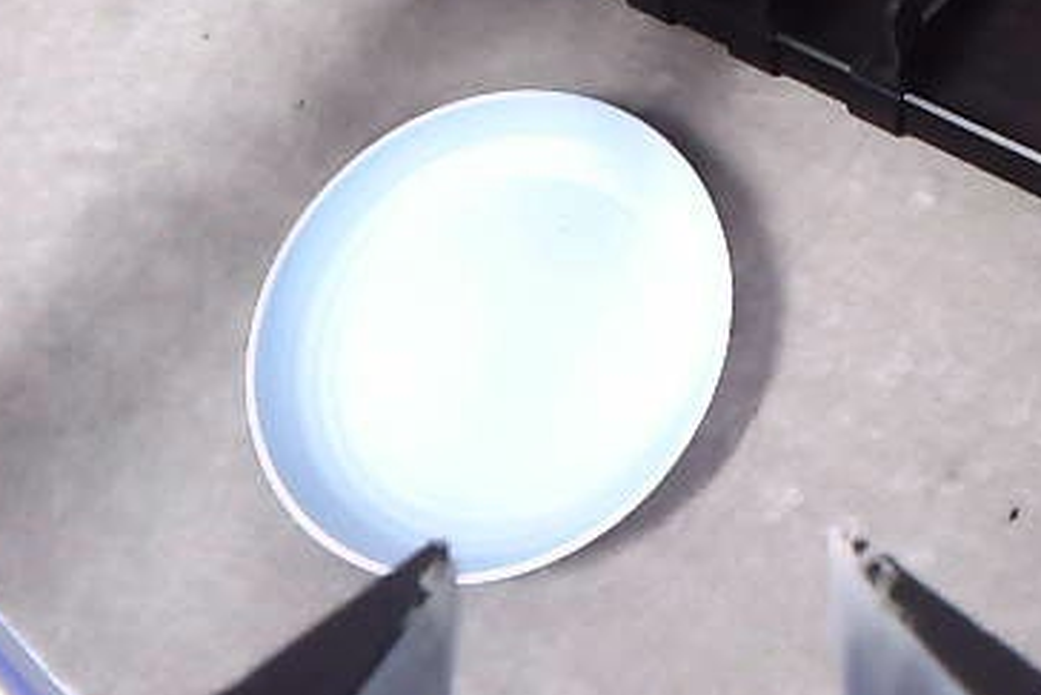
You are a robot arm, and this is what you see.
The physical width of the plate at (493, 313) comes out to 19.9 cm.
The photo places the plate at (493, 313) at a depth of 51.6 cm.
